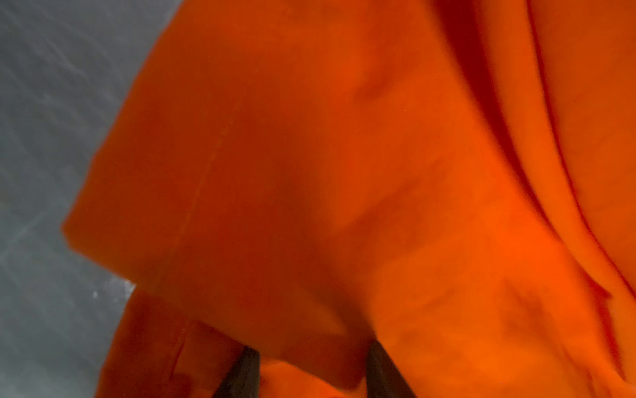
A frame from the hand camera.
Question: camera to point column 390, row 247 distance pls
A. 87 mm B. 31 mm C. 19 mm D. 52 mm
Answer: A

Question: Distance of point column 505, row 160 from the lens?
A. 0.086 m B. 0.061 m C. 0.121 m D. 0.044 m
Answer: A

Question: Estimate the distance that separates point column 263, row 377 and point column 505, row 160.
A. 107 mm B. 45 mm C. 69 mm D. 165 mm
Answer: A

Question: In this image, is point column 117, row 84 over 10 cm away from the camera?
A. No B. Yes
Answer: A

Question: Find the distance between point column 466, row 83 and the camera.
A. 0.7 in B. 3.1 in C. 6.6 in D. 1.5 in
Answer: B

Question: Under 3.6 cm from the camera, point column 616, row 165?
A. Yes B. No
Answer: B

